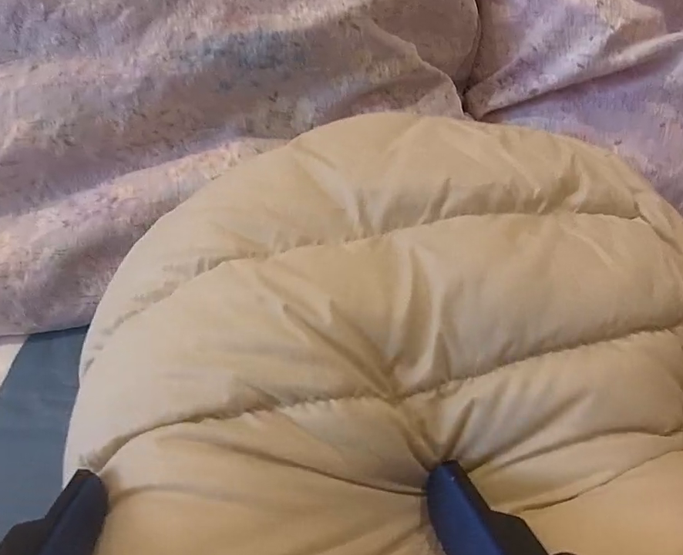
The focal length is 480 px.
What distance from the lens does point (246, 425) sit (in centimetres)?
9.8

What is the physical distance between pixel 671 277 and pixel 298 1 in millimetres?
205

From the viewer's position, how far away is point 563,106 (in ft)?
0.898

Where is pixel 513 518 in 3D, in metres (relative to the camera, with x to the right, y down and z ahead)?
(0.038, 0.049, 0.086)

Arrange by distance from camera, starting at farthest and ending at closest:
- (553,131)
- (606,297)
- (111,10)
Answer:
(553,131)
(111,10)
(606,297)

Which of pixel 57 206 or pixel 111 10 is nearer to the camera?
pixel 111 10

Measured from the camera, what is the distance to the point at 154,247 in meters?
0.128

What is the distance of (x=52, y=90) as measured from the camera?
20.6 cm

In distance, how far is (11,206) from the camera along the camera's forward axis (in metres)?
0.223

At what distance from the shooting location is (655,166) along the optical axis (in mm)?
256

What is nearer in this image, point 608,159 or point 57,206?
point 608,159

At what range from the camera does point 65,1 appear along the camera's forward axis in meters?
0.190

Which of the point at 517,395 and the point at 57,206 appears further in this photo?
the point at 57,206

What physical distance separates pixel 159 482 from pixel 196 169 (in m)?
0.176

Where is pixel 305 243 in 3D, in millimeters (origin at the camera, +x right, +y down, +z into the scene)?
(-9, -9, 120)

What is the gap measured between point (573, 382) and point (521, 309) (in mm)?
23

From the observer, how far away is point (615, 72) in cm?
24.7

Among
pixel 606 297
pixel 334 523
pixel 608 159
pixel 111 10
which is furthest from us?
pixel 111 10

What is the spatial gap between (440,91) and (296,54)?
0.096 m

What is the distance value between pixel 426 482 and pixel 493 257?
5.8 centimetres

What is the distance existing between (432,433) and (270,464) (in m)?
0.040

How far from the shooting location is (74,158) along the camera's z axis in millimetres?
221

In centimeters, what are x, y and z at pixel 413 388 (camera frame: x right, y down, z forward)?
(1.8, 2.6, 11.0)
